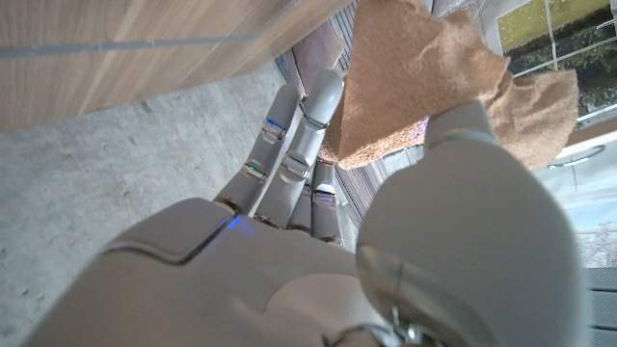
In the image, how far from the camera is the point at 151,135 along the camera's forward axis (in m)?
0.469

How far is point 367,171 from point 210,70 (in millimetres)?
589

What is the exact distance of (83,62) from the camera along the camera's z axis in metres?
0.253

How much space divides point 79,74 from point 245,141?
0.409 meters

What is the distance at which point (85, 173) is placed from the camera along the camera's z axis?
0.377 meters

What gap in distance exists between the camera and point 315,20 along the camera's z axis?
55.1 centimetres

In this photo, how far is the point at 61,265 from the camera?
0.341 metres

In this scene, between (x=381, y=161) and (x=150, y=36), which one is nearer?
(x=150, y=36)

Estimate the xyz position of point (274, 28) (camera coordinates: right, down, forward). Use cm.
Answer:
(-8.2, -30.2, 45.9)

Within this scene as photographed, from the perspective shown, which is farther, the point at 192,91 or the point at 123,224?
the point at 192,91

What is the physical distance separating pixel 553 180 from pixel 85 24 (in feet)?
2.857

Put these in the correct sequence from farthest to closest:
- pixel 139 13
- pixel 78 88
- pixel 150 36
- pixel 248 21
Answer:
pixel 248 21
pixel 78 88
pixel 150 36
pixel 139 13

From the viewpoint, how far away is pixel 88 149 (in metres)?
0.384

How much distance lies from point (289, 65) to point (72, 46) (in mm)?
569

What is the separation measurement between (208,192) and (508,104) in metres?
0.576

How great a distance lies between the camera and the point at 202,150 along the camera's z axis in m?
0.557

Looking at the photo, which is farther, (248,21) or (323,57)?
(323,57)

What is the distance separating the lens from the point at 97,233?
1.243 ft

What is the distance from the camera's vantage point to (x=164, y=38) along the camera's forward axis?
0.290 m

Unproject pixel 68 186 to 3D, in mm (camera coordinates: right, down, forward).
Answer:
(-408, 8, 359)

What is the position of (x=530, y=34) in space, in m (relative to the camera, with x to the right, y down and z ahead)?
(0.467, -0.290, 0.459)

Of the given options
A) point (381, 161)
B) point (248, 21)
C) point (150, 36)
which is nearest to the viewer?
point (150, 36)

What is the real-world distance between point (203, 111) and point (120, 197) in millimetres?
271
